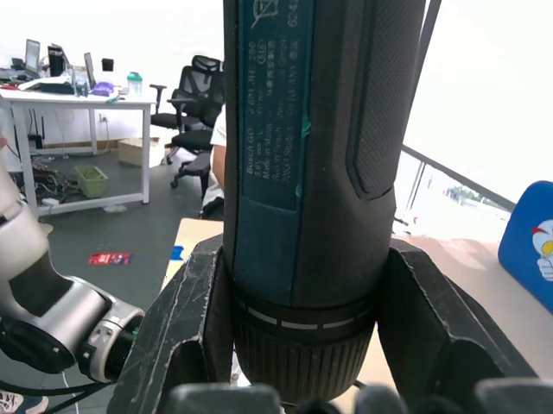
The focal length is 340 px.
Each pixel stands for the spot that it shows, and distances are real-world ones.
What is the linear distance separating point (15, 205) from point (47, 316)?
0.092 meters

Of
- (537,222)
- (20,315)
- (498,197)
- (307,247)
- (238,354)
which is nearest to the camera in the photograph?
(307,247)

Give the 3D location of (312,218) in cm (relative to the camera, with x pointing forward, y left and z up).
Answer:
(6.3, -0.6, -0.3)

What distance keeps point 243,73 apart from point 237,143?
0.012 metres

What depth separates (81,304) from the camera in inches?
11.32

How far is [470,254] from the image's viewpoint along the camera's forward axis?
71.8 cm

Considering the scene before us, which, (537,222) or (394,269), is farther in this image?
(537,222)

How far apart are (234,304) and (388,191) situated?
1.69 inches

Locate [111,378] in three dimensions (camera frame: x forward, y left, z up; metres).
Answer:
(0.275, 0.135, -0.143)

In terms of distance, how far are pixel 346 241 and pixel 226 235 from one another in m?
0.026

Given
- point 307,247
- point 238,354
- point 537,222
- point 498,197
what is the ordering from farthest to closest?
point 498,197 → point 537,222 → point 238,354 → point 307,247

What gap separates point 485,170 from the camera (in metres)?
1.095

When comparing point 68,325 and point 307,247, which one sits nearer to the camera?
point 307,247

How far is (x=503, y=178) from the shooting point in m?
1.025

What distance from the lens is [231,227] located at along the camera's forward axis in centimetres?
7.2

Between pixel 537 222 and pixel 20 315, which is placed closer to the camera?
pixel 20 315

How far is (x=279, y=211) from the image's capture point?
2.51 inches

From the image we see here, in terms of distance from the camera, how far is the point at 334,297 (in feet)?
0.229

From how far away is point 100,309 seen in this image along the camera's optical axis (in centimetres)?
29.2

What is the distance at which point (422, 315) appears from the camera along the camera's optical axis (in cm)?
6.4

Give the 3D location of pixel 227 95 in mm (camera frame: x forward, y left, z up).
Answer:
(64, 9, 20)

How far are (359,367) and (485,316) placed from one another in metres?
0.038
